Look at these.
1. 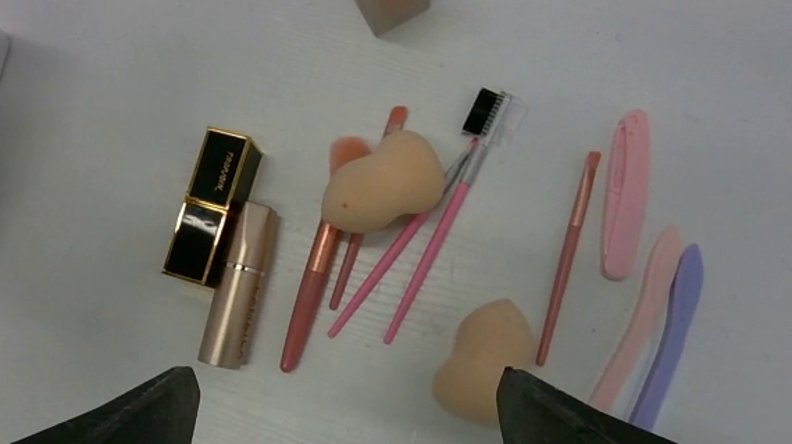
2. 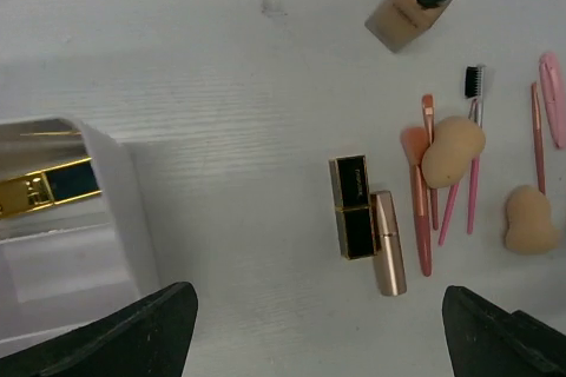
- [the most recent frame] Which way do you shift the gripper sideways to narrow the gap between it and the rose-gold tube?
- right
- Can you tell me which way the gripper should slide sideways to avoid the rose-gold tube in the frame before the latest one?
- right
